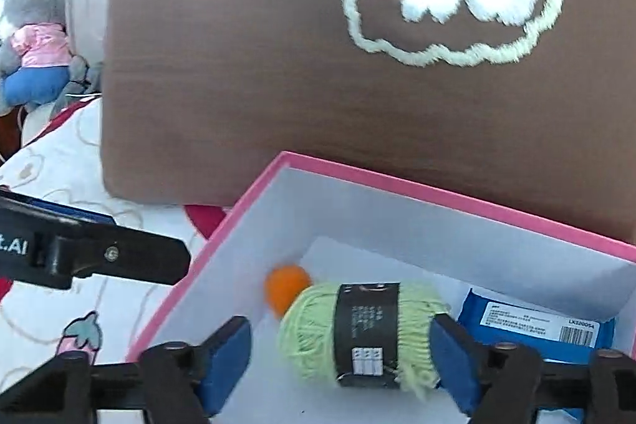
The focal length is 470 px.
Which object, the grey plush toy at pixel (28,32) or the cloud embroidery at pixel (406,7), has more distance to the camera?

the grey plush toy

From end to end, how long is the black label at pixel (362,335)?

around 71 millimetres

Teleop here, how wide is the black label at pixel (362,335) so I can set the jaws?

around 42 millimetres

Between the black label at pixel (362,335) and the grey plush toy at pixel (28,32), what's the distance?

around 1028 millimetres

